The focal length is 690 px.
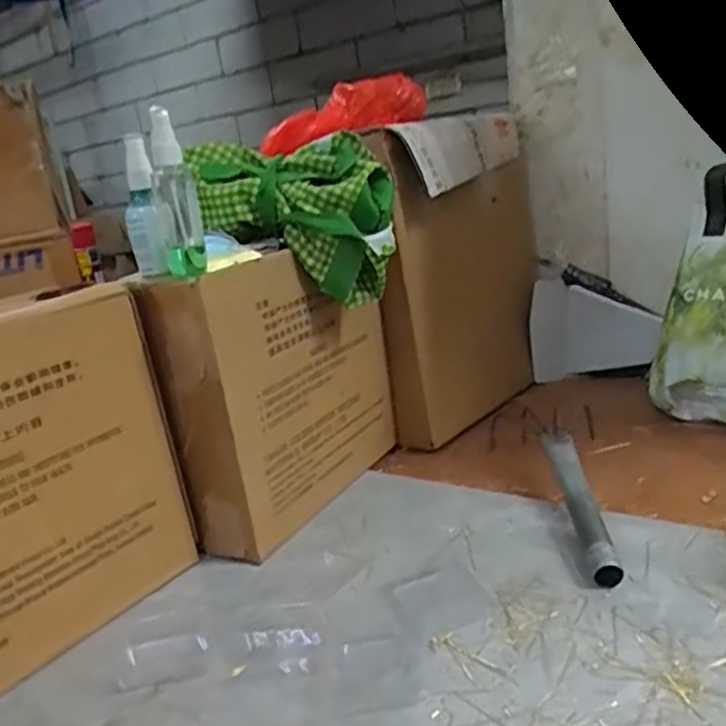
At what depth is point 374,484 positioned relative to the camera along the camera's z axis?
788mm

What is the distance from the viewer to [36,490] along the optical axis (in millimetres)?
544

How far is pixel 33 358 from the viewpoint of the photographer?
0.53 meters

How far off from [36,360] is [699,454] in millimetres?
673

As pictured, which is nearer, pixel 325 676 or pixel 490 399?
pixel 325 676

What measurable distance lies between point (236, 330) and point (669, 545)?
41.6cm

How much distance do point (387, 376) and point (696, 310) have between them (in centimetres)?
37.0

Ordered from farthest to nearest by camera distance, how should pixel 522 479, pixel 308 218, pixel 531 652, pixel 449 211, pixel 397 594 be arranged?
1. pixel 449 211
2. pixel 522 479
3. pixel 308 218
4. pixel 397 594
5. pixel 531 652

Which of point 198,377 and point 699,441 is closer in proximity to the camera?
point 198,377

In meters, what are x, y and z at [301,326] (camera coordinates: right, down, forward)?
(-0.062, -0.037, 0.695)

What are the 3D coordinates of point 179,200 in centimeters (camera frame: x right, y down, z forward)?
(-16.0, -14.1, 60.3)

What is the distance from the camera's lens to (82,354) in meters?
0.56

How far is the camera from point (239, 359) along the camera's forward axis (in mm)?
617

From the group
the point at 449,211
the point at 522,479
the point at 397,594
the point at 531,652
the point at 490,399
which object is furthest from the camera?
the point at 490,399

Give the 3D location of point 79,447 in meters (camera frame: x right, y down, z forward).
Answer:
(-0.232, 0.069, 0.568)

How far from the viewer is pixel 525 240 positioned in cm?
102.4

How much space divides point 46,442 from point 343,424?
319 millimetres

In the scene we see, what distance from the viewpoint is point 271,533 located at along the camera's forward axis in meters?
0.67

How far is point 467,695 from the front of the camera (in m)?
0.46

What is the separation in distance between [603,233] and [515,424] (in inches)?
13.39

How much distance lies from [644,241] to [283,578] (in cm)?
68.6

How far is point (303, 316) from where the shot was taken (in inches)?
27.45

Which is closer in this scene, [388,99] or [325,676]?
[325,676]
